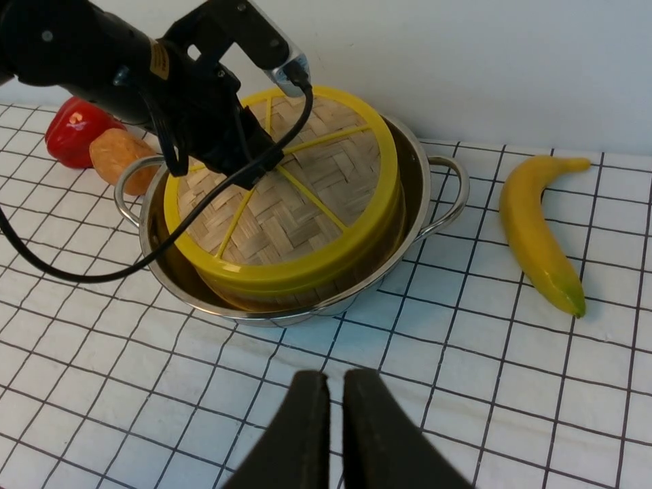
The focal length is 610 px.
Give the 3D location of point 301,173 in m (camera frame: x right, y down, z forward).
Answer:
(-0.022, -0.064, 0.552)

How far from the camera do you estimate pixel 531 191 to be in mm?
588

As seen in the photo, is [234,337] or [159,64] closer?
[159,64]

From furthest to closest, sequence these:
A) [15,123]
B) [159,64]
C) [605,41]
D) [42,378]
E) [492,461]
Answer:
1. [15,123]
2. [42,378]
3. [605,41]
4. [492,461]
5. [159,64]

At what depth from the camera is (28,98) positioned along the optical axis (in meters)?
0.891

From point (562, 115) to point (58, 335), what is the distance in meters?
0.558

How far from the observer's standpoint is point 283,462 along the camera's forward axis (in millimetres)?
82

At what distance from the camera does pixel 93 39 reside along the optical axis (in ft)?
1.218

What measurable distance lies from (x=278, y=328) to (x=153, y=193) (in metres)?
0.187

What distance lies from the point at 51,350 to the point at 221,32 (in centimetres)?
37.3

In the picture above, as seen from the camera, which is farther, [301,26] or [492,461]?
[301,26]

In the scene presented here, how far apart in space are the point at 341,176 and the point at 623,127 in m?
0.286

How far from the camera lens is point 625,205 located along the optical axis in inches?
23.30

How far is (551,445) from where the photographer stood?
472 millimetres

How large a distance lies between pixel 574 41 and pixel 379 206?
22.8 cm

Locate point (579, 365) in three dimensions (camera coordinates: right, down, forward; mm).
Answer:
(206, 99, 506)

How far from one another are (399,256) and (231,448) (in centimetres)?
21.7

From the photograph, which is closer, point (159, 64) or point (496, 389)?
point (159, 64)

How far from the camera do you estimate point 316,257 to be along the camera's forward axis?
0.516 metres

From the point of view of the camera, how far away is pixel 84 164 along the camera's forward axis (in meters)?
0.764

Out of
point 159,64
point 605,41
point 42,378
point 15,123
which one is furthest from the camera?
point 15,123

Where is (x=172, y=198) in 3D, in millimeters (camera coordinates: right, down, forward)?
(-147, -44, 588)

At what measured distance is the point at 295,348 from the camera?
22.30 inches
